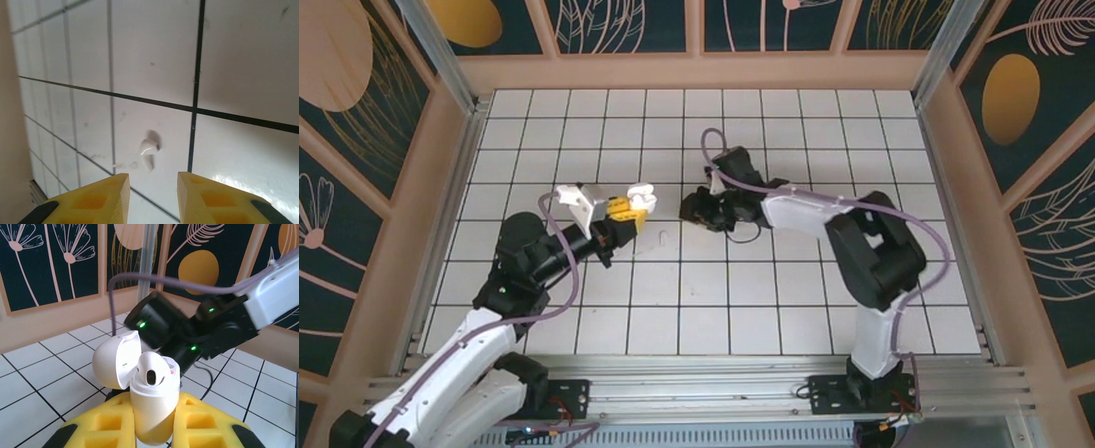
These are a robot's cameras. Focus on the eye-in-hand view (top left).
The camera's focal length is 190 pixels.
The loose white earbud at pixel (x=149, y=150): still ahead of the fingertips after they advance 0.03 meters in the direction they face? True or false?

True.

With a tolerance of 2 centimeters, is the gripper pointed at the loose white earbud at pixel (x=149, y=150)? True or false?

False.

